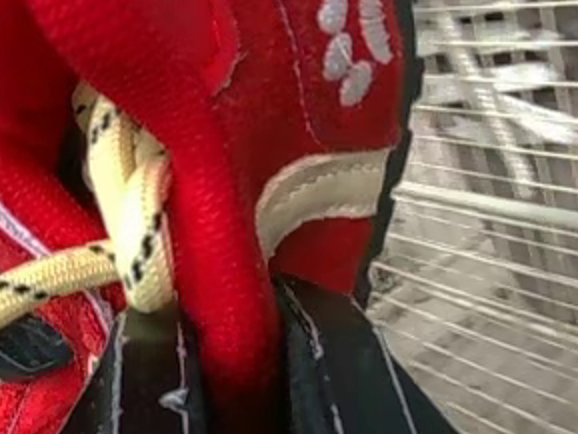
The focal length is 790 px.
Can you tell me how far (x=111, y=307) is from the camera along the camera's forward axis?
0.093m

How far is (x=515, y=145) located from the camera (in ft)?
0.878

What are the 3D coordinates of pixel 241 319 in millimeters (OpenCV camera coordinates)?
(-5, 10, 76)

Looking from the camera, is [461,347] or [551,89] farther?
[461,347]

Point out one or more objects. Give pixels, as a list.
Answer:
- laces [117,227]

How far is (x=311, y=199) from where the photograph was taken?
0.325 ft

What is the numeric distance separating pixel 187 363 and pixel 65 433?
0.013m

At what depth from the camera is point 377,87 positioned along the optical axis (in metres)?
0.101

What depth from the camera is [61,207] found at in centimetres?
9.2

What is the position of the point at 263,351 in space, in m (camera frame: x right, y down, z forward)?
(-0.003, 0.013, 0.077)

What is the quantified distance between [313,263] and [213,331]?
27 millimetres

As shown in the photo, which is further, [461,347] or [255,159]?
[461,347]

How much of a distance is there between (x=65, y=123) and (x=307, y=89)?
0.030 metres

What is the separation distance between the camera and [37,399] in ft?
0.383

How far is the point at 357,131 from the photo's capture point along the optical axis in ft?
0.334

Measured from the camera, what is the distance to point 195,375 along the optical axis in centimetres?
6.9

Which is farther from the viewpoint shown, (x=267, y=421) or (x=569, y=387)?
(x=569, y=387)
